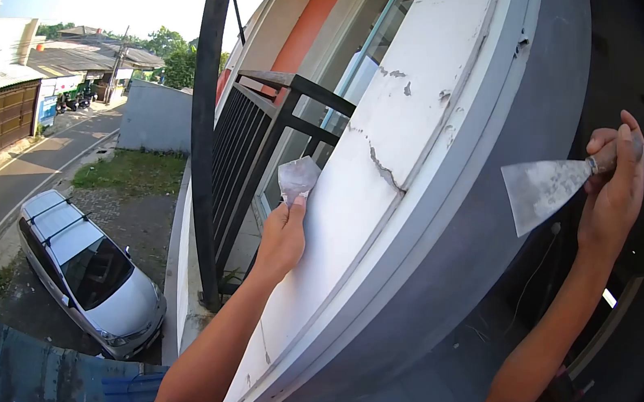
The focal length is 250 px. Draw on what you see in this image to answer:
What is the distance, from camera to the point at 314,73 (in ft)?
5.573

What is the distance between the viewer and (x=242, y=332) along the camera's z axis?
27.5 centimetres

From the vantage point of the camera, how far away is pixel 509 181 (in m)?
0.192

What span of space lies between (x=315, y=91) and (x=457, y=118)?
0.501 meters

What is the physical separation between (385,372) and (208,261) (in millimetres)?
692

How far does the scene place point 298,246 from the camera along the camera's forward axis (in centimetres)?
32.6

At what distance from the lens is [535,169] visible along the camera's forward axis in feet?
0.558

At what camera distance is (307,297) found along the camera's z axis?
1.096 ft

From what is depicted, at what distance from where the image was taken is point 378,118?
31.0 centimetres

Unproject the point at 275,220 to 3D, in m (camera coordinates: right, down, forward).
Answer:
(-0.063, 0.027, 0.342)

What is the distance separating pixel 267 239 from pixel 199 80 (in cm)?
41.7

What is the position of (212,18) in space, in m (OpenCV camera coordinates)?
(-0.234, -0.418, 0.413)

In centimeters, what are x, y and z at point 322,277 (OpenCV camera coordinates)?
(0.1, 10.1, 32.1)

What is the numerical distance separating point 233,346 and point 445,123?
1.168 ft

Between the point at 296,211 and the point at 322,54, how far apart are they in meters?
1.726

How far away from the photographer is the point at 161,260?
5.583 meters

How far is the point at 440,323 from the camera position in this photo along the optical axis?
554 mm
